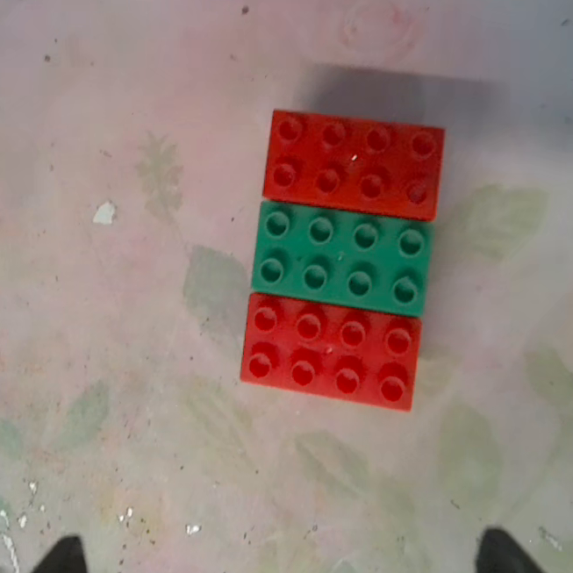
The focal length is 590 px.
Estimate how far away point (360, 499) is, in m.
0.25
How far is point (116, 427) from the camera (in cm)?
27.1
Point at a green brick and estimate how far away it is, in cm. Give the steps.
Location: (331, 257)
Opposite edges: (256, 246), (428, 270)
Size in pixels = sqrt((428 - 256)^2 + (270 - 246)^2) = 174 px
True size: about 6.3 cm
Distance = focal length * true size / size in pixels = 590 * 6.3 / 174 = 21.4 cm
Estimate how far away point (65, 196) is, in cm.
27.7
